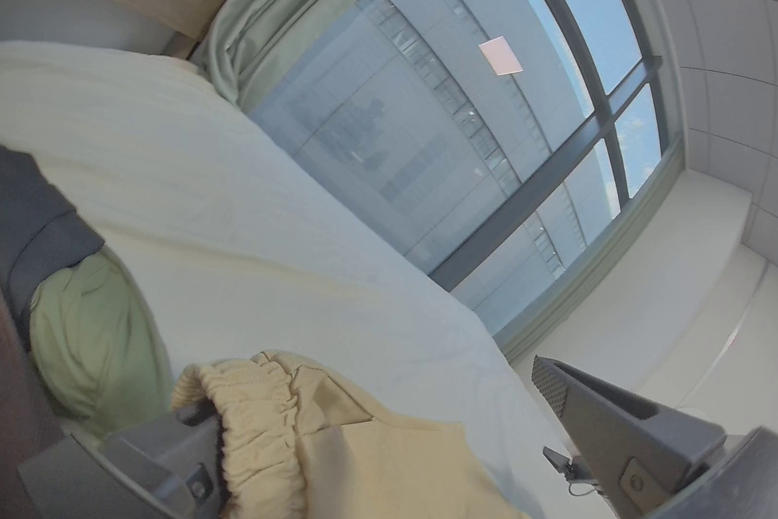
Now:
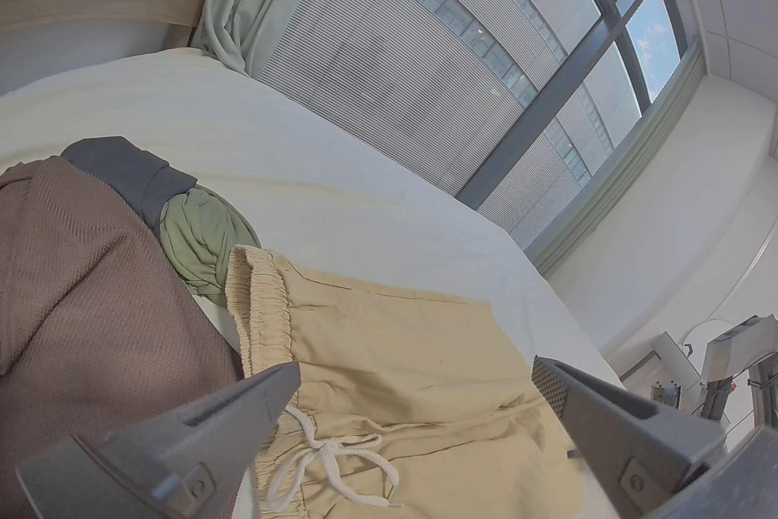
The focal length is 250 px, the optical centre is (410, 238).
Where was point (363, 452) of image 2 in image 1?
out of view
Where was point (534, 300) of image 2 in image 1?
[505, 405]
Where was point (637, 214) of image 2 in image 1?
[607, 306]
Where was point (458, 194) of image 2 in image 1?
[433, 273]
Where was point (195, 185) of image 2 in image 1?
[99, 251]
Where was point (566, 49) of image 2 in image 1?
[550, 141]
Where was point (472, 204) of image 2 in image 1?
[446, 285]
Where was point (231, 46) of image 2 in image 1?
[228, 71]
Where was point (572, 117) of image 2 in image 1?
[549, 209]
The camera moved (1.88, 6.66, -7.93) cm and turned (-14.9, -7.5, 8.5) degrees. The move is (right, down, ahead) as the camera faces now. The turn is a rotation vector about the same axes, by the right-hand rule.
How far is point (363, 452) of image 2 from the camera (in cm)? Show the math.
Match in image 1: out of view, so can't triangulate
Depth by eye ≈ 14.8 cm
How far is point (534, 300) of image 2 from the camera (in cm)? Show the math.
Match in image 1: (505, 405)
Lens distortion: too large to triangulate
Depth by eye ≈ 78.5 cm
